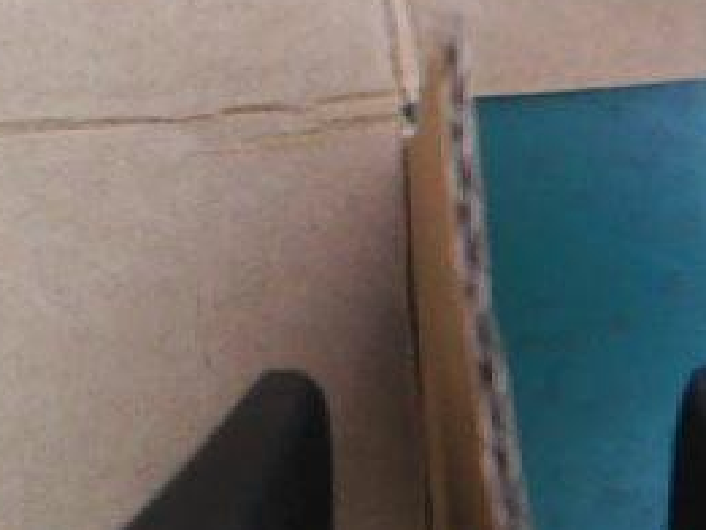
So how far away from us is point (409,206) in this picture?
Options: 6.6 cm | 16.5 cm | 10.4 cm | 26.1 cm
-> 16.5 cm
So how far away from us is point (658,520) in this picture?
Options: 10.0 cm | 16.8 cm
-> 16.8 cm
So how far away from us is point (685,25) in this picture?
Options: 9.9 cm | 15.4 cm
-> 15.4 cm
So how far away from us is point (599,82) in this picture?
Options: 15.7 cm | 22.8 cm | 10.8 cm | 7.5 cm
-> 15.7 cm
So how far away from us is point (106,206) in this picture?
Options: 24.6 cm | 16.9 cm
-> 16.9 cm
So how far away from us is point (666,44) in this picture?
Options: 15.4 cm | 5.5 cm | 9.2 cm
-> 15.4 cm
